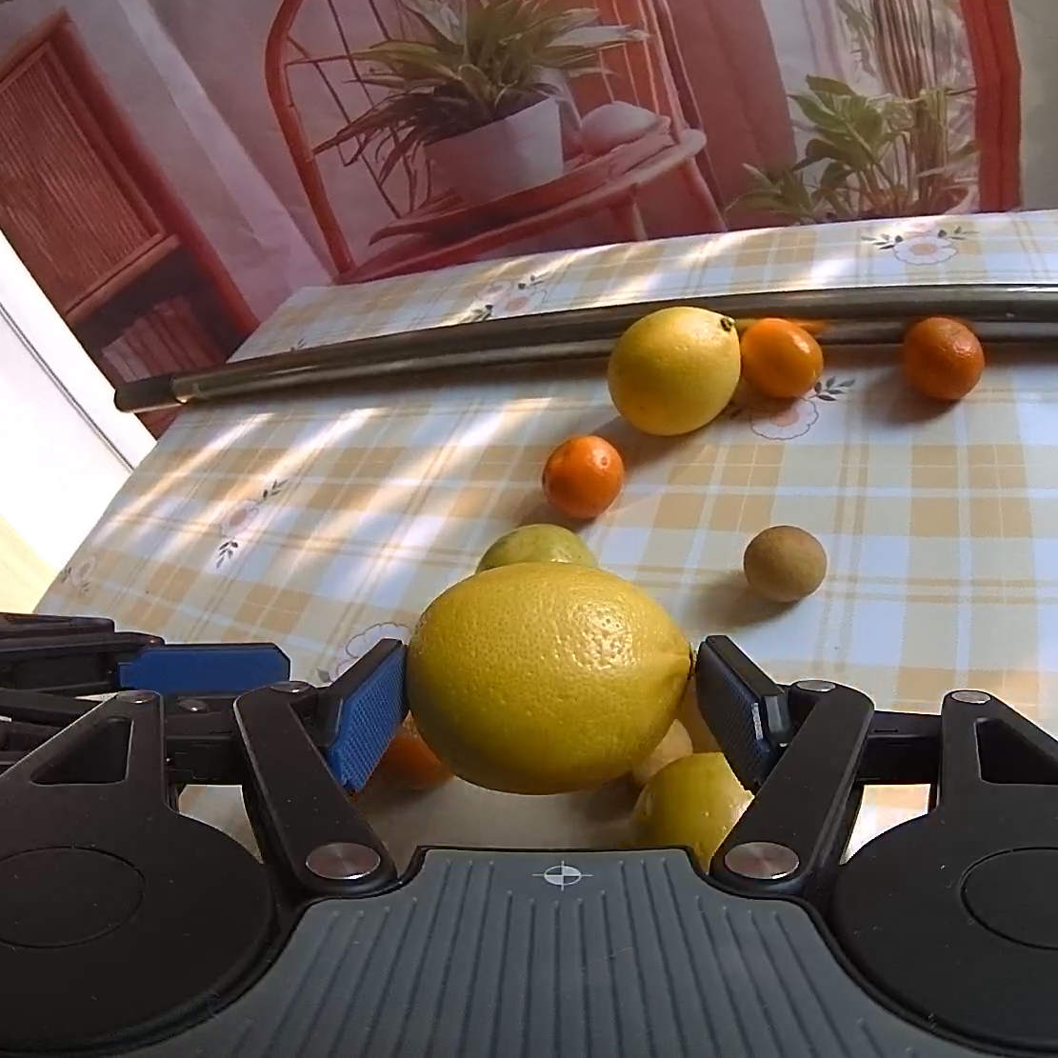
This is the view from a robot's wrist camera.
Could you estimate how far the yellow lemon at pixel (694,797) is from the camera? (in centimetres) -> 16.2
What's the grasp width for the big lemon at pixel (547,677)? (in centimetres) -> 5.2
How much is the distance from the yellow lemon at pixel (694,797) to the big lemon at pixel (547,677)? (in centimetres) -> 7.2
